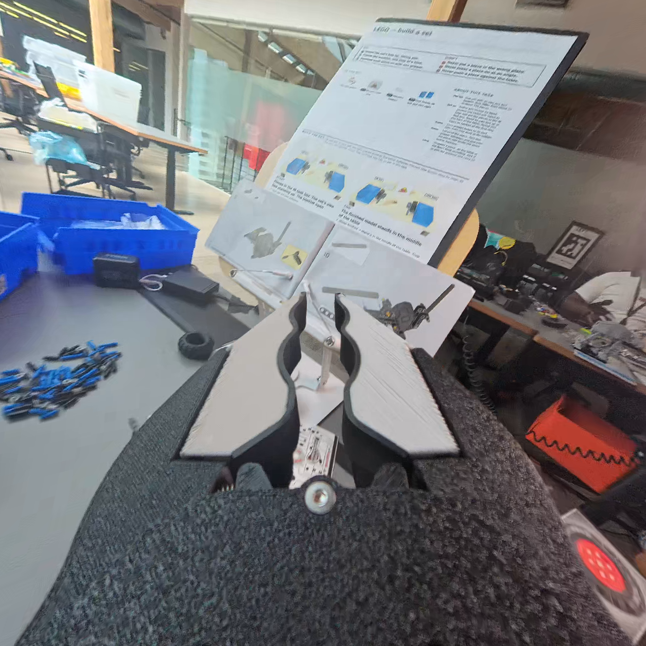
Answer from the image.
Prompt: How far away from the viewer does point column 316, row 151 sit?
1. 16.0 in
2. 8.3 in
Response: 1

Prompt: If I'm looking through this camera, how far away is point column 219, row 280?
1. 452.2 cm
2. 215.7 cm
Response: 2

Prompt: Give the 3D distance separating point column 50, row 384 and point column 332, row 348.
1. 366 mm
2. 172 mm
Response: 1

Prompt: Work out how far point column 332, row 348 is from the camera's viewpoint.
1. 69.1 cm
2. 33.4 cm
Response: 2

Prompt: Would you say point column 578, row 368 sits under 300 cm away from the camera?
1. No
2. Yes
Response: 2

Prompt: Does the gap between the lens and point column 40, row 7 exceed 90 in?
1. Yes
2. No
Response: 1

